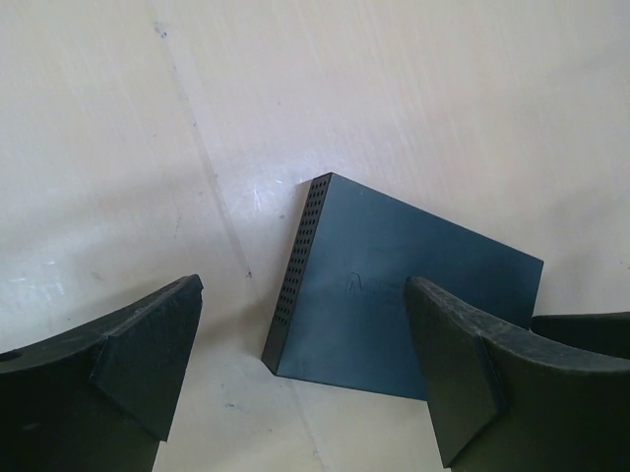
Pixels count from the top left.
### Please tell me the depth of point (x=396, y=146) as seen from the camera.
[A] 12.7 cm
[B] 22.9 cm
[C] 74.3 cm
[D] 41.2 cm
B

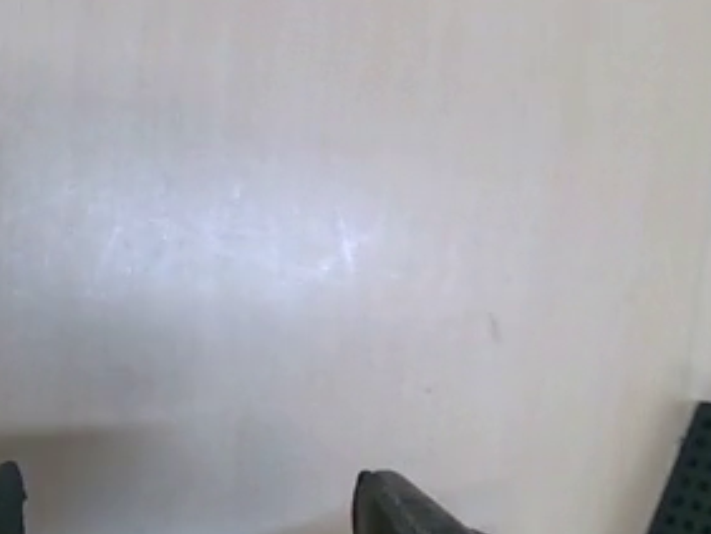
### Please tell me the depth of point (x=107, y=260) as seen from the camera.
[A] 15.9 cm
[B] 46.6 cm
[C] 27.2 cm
A

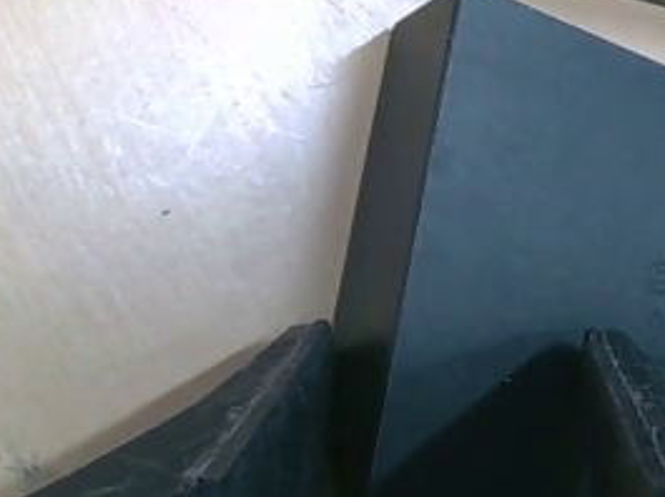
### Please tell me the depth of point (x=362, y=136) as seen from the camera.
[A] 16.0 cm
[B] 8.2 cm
A

